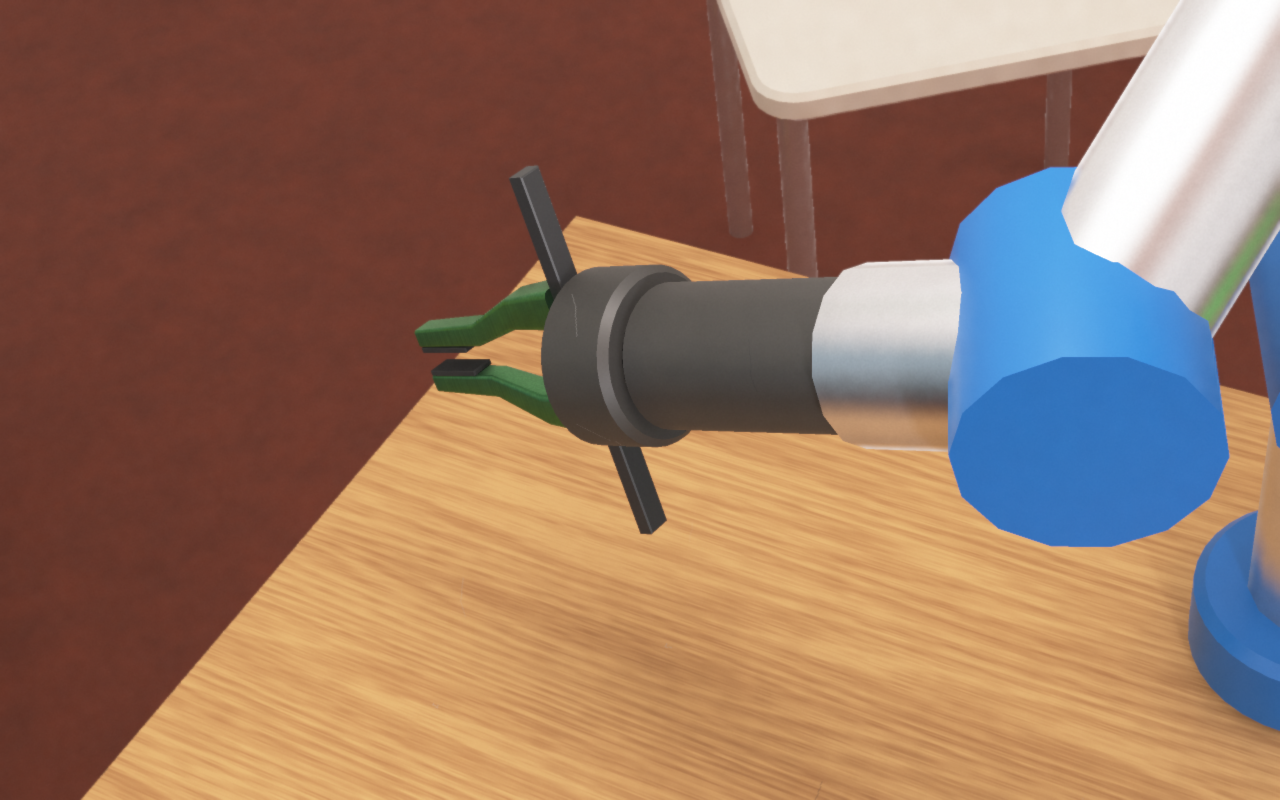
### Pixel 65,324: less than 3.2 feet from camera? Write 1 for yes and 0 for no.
0

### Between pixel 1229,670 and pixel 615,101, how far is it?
That's roughly 6 feet.

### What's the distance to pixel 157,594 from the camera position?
Close to 7 feet.

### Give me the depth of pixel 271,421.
Approximately 7 feet.

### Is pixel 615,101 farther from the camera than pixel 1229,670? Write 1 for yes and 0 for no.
1

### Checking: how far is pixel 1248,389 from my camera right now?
Approximately 7 feet.

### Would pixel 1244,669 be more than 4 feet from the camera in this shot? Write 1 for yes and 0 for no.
0

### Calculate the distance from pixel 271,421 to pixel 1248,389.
It's about 3 feet.

